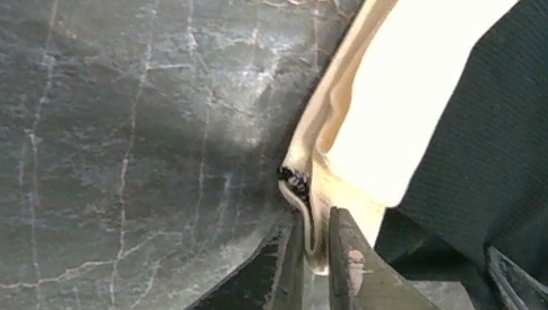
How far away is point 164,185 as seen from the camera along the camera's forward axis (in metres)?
0.131

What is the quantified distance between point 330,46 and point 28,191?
77 mm

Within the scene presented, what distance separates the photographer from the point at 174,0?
0.382 ft

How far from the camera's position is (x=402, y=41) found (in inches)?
5.65

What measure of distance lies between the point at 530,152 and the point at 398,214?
62 millimetres

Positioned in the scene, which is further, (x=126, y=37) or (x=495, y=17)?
(x=495, y=17)

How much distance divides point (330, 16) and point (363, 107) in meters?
0.024

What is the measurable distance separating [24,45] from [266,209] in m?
0.071

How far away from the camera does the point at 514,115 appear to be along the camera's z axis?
182 mm

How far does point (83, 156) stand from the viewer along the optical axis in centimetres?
11.8

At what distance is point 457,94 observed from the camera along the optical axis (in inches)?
6.46

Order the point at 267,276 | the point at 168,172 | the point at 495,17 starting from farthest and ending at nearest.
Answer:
the point at 495,17, the point at 168,172, the point at 267,276

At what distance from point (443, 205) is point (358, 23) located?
2.56 inches

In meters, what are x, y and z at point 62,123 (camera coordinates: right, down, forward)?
(-0.040, -0.006, 0.113)

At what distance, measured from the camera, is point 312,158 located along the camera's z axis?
0.145 m

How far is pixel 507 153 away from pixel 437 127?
0.039 meters

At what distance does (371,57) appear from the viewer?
0.462ft

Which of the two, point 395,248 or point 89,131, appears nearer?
point 89,131

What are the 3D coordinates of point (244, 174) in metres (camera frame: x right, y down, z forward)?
(-0.007, 0.005, 0.143)

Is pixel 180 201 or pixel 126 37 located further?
pixel 180 201

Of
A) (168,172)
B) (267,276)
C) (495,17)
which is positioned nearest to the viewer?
(267,276)

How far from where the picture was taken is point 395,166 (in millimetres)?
152

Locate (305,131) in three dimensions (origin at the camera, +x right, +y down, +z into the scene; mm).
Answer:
(8, -6, 145)
